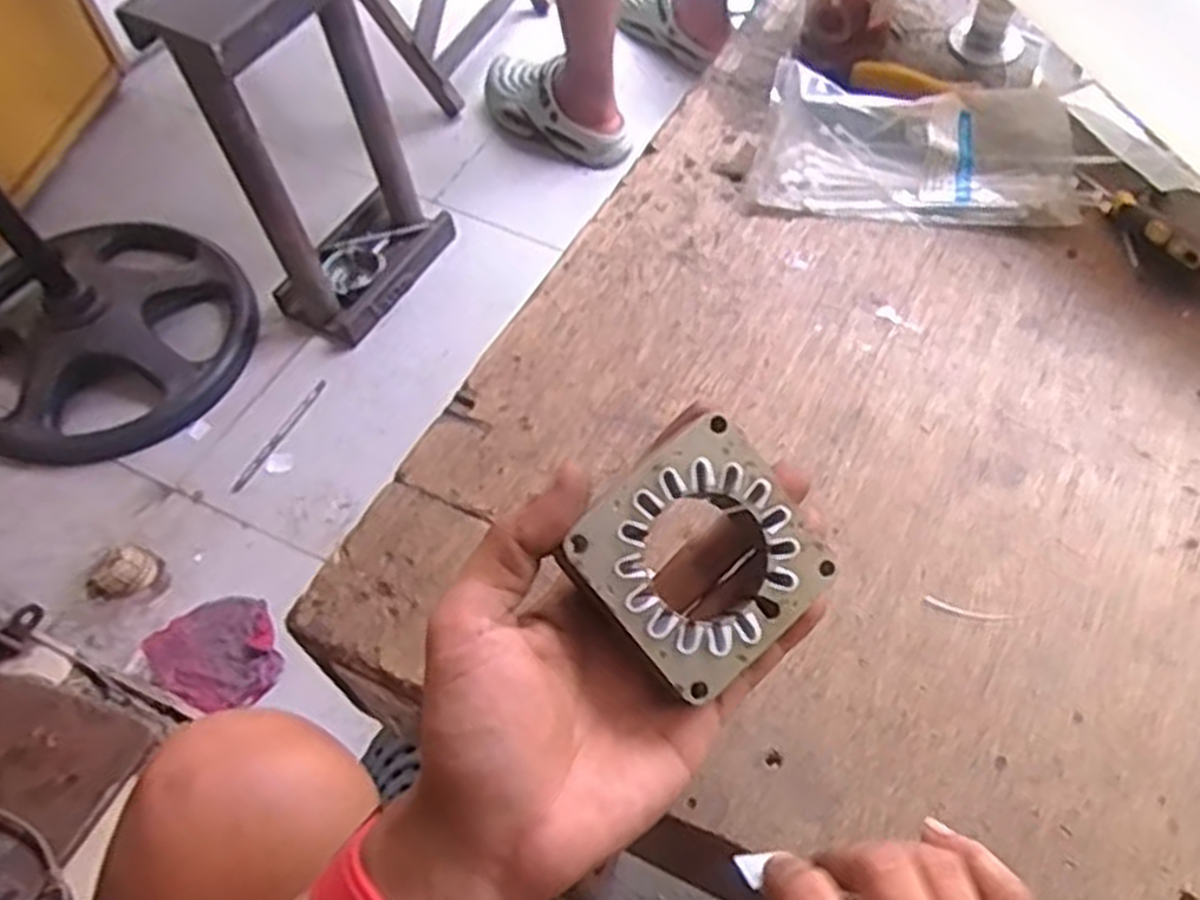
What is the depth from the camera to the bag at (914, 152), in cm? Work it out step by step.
Opposite edges: (755, 152), (1084, 193)
True size across the view ≈ 19.6 cm
Size in pixels = √((1084 − 755)² + (193 − 152)²) = 332 px
Focal length ≈ 930 px
Distance from the camera = focal length × true size ÷ size in pixels = 930 × 19.6 ÷ 332 = 54.9 cm
